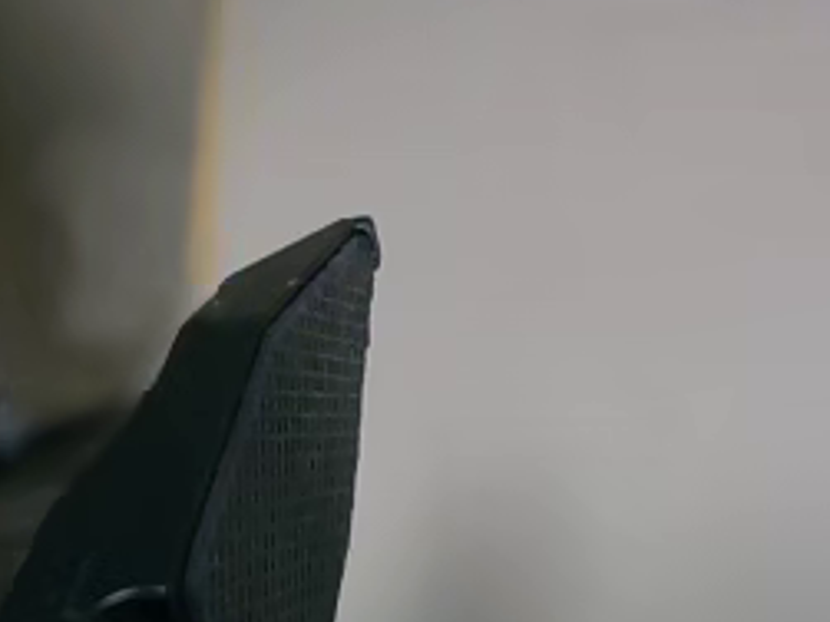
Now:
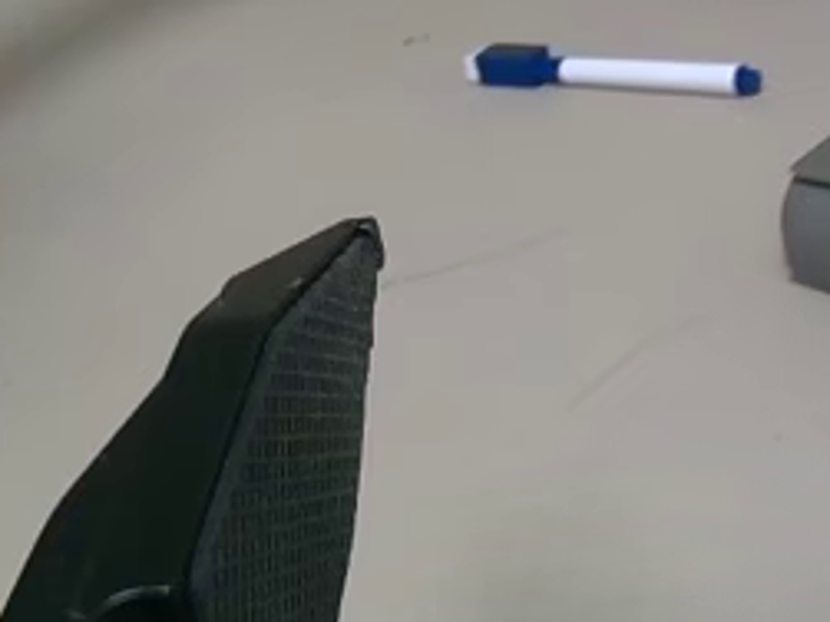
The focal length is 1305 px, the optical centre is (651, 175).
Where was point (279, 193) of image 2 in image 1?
out of view
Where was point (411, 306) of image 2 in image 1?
[651, 56]
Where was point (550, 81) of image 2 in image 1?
out of view
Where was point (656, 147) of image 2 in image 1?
out of view
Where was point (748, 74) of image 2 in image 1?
out of view
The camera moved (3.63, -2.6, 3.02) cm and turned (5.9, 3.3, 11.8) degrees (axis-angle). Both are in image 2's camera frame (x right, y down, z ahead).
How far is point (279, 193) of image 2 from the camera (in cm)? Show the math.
Same point in image 1: out of view, so can't triangulate
Depth by eye ~ 38.7 cm
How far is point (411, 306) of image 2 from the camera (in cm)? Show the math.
Same point in image 1: (651, 56)
Lens distortion: small
Corrected for the turn = (651, 56) rotated by (-5.9, -3.3, -11.8) degrees = (566, 200)
Shift in x = 566 - 411 = 155 px
Pixels from centre = 566 - 651 = -85 px
Depth = (focal length * move right - pixels from centre * move ahead) / shift = (1305 * 3.63 - (-85) * 3.02) / 155 = (4737.15 - (-256.7)) / 155 = 4993.85 / 155 = 32.2 cm
